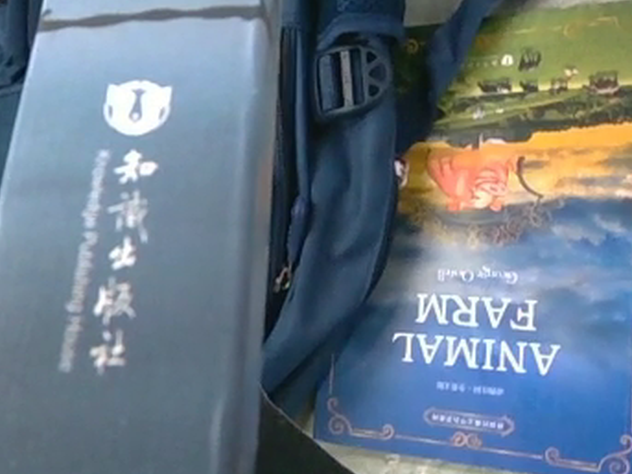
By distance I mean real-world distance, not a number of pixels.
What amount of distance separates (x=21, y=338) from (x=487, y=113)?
1.135ft

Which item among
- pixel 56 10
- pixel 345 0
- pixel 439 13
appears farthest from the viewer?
pixel 439 13

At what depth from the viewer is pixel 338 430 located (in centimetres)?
39.9

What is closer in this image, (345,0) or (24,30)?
(345,0)

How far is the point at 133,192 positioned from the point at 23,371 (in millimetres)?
20

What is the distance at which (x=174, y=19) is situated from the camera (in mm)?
86

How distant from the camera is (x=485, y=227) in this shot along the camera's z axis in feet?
1.265

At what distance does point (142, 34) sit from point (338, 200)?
0.957 ft

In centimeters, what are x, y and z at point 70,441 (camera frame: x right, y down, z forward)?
(-2.1, 1.8, 6.6)

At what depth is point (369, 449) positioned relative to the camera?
1.303 feet

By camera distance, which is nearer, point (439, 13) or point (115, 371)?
point (115, 371)

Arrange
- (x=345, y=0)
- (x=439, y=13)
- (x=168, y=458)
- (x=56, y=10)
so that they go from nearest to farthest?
(x=168, y=458)
(x=56, y=10)
(x=345, y=0)
(x=439, y=13)

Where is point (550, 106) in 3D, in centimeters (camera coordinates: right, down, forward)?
(10.3, -5.9, 38.3)

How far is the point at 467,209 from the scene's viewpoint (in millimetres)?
390

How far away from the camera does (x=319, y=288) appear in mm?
375

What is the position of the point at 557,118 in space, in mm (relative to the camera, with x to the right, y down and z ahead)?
(106, -53, 380)

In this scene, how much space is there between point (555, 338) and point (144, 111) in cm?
31.7

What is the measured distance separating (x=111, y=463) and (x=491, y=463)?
329 mm

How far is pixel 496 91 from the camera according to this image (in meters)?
0.392

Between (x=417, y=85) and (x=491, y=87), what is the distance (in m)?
0.035

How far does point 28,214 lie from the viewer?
7.6 cm

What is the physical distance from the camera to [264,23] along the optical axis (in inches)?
3.41

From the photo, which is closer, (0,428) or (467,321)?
(0,428)
